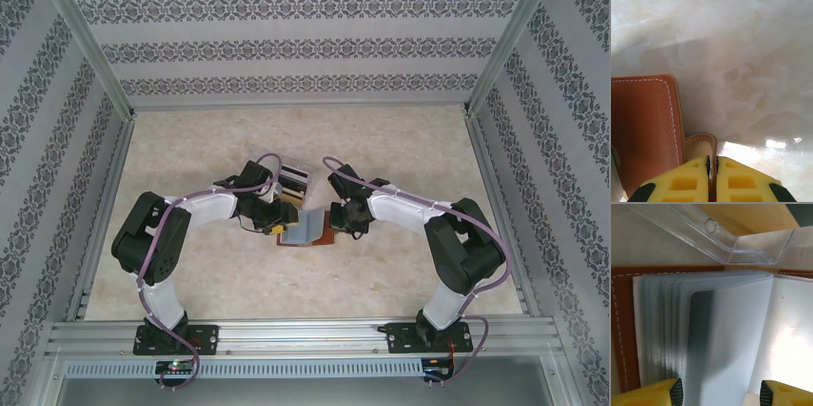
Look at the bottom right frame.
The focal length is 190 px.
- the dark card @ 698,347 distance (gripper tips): 2.6 centimeters
